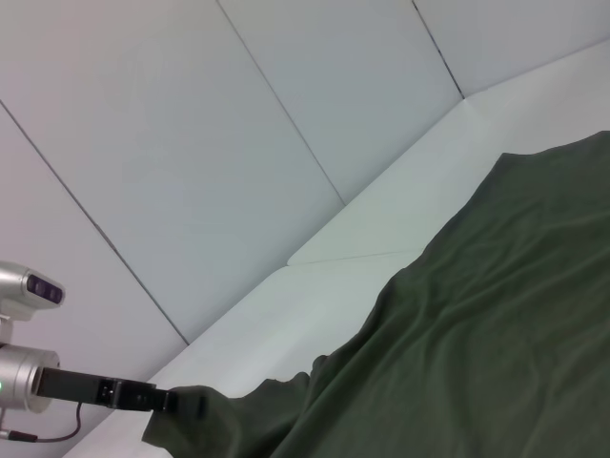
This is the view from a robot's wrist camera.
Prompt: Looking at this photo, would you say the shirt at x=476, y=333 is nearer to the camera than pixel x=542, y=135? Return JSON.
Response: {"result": true}

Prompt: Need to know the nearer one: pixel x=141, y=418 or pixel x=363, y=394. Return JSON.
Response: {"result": "pixel x=363, y=394"}

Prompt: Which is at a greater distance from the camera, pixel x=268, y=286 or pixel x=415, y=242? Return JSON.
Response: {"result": "pixel x=268, y=286"}

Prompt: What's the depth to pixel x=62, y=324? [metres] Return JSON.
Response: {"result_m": 0.825}

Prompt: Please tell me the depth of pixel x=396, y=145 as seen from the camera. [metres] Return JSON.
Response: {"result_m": 1.160}

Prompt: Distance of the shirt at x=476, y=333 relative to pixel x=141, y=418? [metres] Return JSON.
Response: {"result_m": 0.479}

